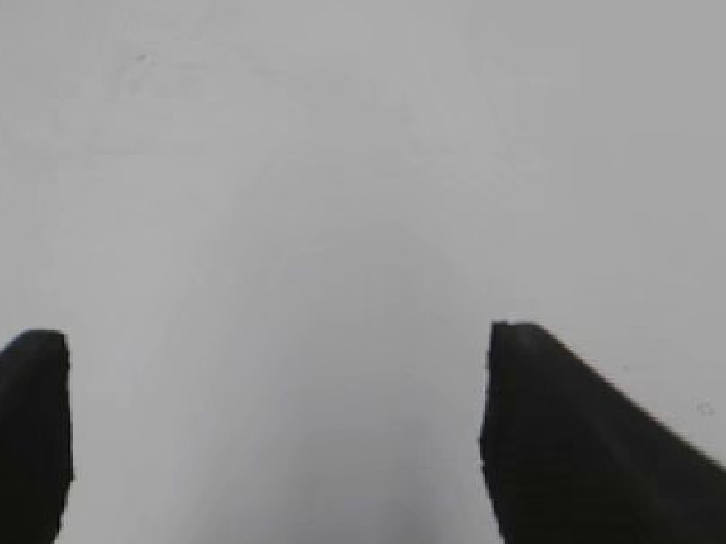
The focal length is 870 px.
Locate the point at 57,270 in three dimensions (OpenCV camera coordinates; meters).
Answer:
(-0.139, -0.001, 0.391)

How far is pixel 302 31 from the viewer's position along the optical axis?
490mm

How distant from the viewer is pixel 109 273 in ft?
1.288

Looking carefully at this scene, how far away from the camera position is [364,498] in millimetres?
352

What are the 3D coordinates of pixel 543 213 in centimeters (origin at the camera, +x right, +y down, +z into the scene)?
(8.8, -2.9, 43.7)

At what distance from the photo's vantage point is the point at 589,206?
442 mm

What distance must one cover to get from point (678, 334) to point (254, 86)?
0.242m

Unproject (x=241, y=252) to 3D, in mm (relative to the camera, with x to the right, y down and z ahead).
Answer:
(-57, -9, 406)

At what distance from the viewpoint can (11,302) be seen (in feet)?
1.245

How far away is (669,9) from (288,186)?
0.265m

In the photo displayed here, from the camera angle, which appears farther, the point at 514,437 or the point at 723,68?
the point at 723,68

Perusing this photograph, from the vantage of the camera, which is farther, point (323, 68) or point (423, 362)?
point (323, 68)

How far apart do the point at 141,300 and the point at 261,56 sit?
6.51 inches

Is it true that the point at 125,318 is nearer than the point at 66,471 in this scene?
No

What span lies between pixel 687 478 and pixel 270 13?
45.1 centimetres

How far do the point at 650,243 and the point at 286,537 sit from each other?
0.222 m

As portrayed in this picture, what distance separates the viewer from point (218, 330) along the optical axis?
0.384 metres

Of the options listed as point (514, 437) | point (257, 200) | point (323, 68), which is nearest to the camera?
point (514, 437)

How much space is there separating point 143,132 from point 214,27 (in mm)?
87

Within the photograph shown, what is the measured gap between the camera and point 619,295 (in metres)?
0.416

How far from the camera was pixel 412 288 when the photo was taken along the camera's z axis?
40.6 cm

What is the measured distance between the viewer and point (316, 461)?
35.8 centimetres

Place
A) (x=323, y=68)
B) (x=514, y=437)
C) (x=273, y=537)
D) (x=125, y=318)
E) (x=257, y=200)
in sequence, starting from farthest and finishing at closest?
(x=323, y=68) → (x=257, y=200) → (x=125, y=318) → (x=273, y=537) → (x=514, y=437)
